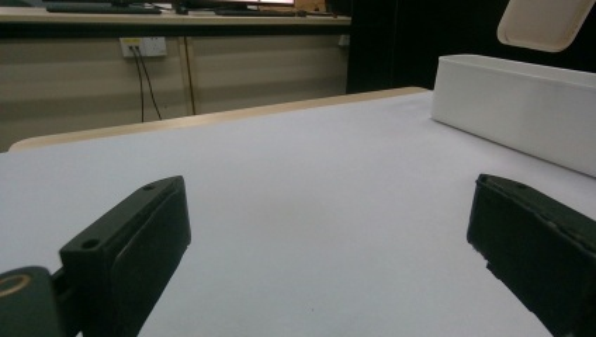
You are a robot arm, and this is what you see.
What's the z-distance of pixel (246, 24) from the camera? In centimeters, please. 111.4
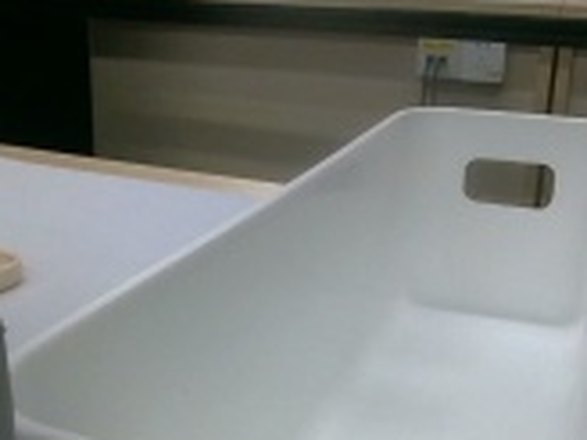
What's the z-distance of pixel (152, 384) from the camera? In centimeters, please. 17.6
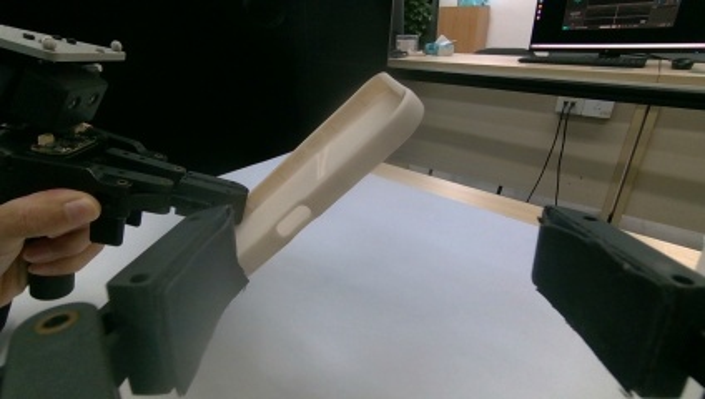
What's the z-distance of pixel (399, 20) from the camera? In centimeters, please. 209.4
